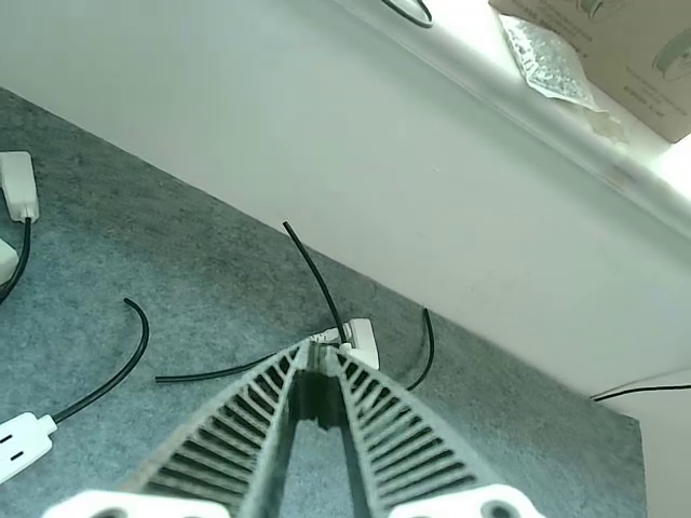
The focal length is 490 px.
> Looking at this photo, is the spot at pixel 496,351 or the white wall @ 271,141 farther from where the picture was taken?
The spot at pixel 496,351.
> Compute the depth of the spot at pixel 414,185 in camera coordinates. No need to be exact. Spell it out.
Forty-two centimetres.
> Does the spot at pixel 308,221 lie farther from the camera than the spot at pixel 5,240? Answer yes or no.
Yes.
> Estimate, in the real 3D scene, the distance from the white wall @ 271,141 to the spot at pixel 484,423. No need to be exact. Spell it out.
Thirty-four centimetres.
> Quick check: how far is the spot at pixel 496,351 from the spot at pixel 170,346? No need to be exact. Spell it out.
Thirty-five centimetres.
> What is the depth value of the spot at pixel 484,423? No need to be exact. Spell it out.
Forty-nine centimetres.
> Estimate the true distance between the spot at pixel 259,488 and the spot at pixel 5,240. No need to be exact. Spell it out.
Thirty-nine centimetres.
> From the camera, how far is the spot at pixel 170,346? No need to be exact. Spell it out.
Thirty-nine centimetres.
